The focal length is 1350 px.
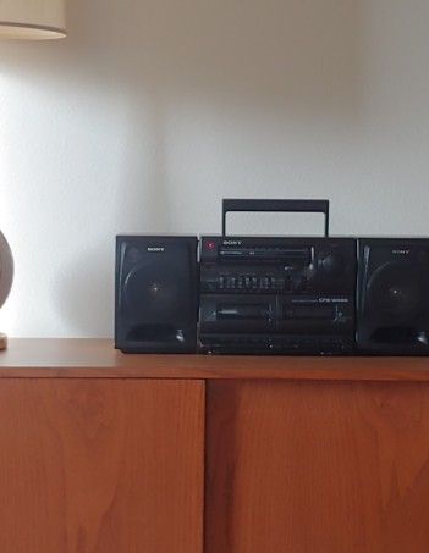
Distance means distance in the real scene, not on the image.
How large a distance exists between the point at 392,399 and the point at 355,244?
305mm

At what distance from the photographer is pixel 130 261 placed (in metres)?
2.47

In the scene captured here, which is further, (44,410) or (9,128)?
(9,128)

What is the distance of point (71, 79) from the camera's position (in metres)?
2.73

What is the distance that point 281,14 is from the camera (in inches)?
108

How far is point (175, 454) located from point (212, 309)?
0.94 feet

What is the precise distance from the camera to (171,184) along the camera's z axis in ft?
9.03

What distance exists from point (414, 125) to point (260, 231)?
0.38 metres

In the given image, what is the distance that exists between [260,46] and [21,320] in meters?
0.74

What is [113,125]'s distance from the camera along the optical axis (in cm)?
274

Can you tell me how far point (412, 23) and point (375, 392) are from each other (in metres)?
0.83

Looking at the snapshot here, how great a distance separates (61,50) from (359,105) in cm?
62

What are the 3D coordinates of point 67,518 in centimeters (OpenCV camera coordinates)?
(-25, 42, 233)

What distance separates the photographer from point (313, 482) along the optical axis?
7.71 feet

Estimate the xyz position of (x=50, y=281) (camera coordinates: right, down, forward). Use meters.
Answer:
(-0.34, 0.01, 2.77)

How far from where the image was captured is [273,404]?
2341 millimetres

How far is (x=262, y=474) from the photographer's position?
7.71ft

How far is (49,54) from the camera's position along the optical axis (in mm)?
2724

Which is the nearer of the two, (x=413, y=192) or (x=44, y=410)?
(x=44, y=410)

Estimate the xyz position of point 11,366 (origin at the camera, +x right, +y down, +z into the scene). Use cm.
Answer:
(-35, 15, 231)
